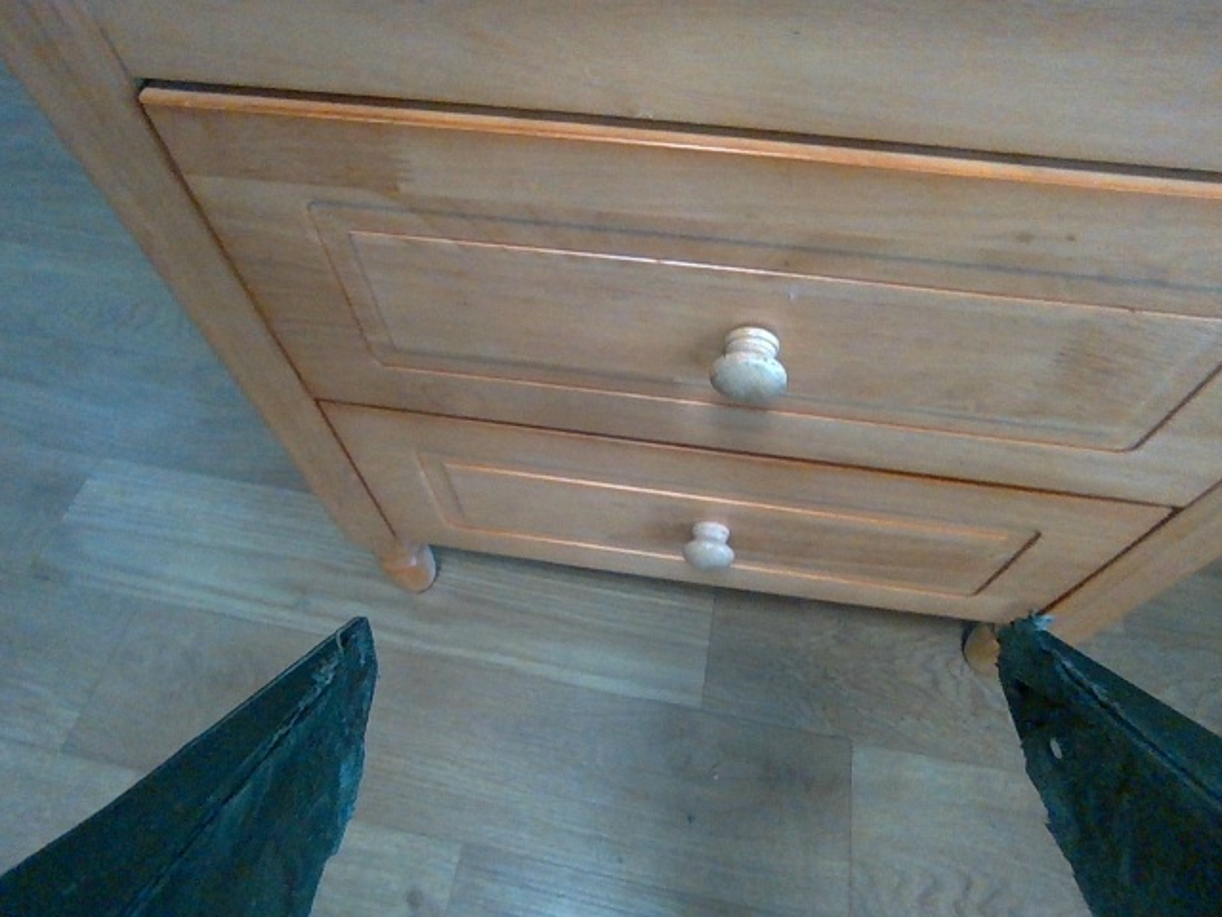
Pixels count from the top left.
Input: Toward the drawer at (587,501): does the round wooden knob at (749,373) go closer to the camera or farther from the camera?
Output: farther
Input: From what you can see, is the round wooden knob narrow enough to fit between fingers opened to 10 mm?
Output: no
